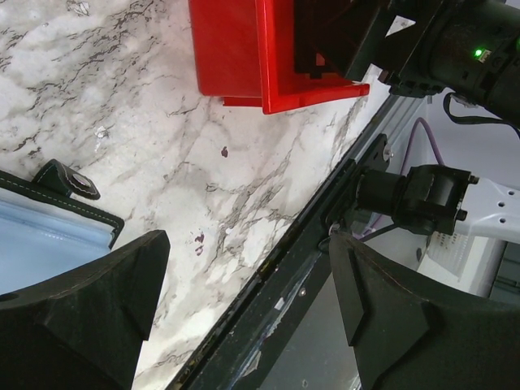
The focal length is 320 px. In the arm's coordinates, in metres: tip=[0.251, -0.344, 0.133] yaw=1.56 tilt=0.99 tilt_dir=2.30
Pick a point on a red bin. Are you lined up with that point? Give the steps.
Red bin: at (242, 36)
Spot straight below the gripper: (130, 195)
Error right in the image ≈ 0.053 m
Error up in the image ≈ 0.101 m
Image right, in the arm's axes = (cos(yaw), sin(yaw)) = (cos(1.56), sin(1.56)) = (0.011, 1.000)
Image up, in the arm's axes = (-sin(yaw), cos(yaw)) = (-1.000, 0.011)
Move = error right * image right + error up * image up = 0.053 * (0.011, 1.000) + 0.101 * (-1.000, 0.011) = (-0.100, 0.054) m
New position = tip + move = (0.251, -0.344) + (-0.100, 0.054) = (0.151, -0.290) m
Length of the move = sqrt((-0.100)^2 + 0.054^2) = 0.114 m
Lined up (within 0.02 m)? 0.114 >= 0.02, so no
